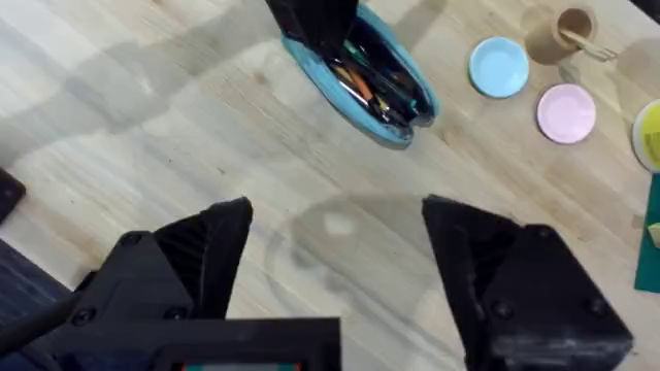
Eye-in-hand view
**Determine the physical width of the light-blue dish at (500, 66). (in cm) Digits only.**
8.1

**Guess how far the pink dish at (566, 111) is from the lens. (in cm) Digits only.**
50.6

**What's the straight distance from the light-blue dish at (500, 66) over to the pink dish at (566, 111)? (in cm) Digits only.**
10.9

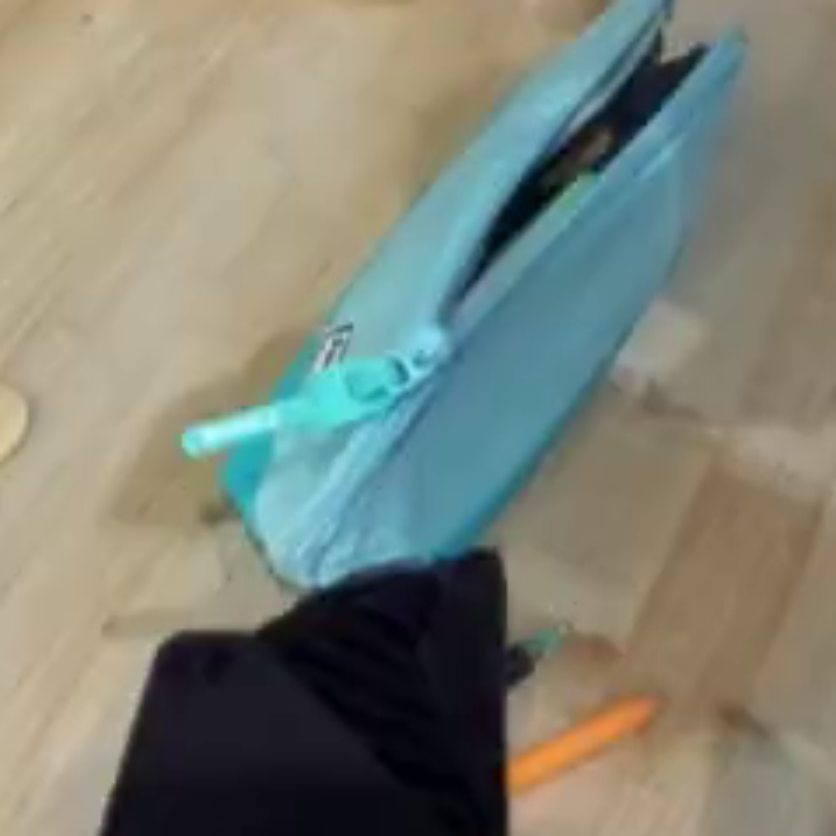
**Determine the physical width of the pouch at (505, 288). (in cm) Digits only.**
8.3

**Guess how far the pouch at (505, 288) is from the lens. (in cm) Digits only.**
35.6

**What's the straight distance from the orange pen at (578, 746) over to the pouch at (505, 288)? (in cm) Digits only.**
14.4

